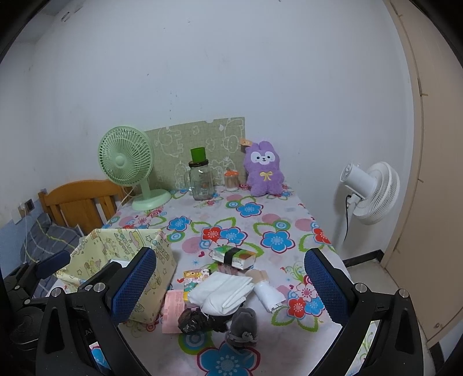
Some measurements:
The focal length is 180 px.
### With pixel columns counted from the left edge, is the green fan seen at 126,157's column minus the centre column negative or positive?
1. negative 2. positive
1

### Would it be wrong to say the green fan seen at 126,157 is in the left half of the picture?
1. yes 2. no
2

